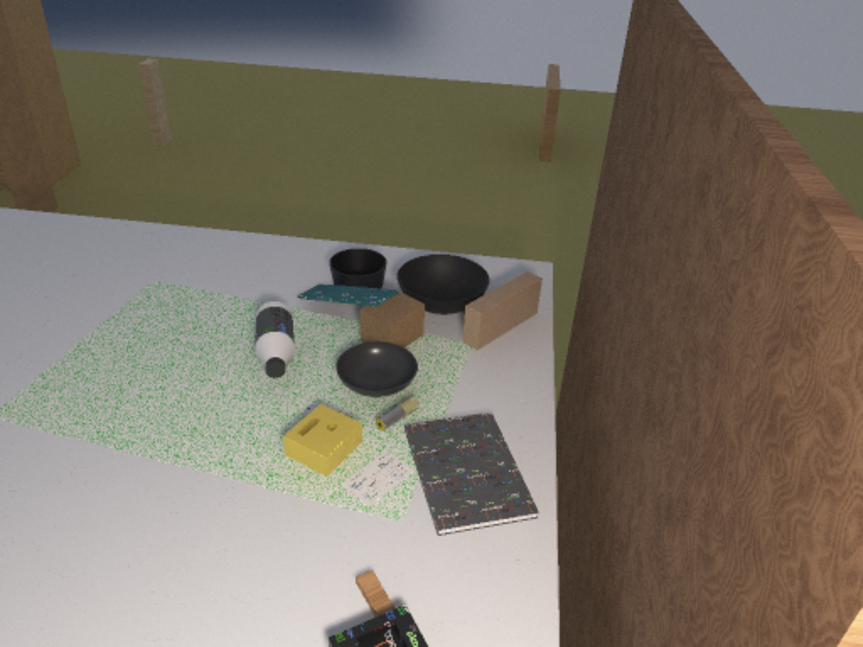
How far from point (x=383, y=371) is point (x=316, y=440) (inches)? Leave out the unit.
8
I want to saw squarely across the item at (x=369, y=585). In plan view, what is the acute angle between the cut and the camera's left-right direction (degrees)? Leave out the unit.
32
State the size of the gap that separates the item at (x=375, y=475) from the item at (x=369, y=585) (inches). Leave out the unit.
4
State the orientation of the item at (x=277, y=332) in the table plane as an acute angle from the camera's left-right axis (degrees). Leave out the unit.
79
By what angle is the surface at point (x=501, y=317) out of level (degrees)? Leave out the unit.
90
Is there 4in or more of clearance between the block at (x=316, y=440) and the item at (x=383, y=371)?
No
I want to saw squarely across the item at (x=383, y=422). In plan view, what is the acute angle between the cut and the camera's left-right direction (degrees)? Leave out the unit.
41
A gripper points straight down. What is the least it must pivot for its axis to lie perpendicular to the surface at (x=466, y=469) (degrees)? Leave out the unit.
0
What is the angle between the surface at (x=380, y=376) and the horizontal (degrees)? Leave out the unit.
1
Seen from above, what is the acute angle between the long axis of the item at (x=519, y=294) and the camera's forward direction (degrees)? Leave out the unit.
42
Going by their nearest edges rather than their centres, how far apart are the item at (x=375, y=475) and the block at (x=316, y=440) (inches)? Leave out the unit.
1
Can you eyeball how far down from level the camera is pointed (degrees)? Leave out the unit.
34
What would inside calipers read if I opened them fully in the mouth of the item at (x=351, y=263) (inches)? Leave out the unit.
4
